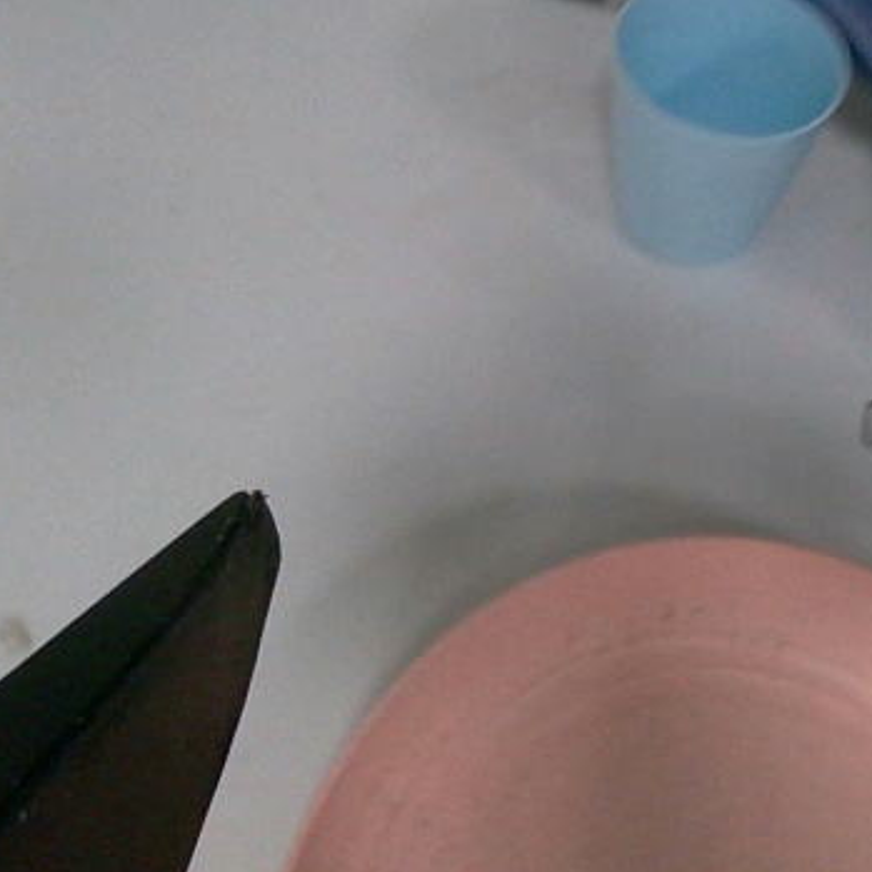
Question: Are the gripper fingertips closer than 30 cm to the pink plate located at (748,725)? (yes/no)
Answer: Yes

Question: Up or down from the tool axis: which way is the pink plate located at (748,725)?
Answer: Down

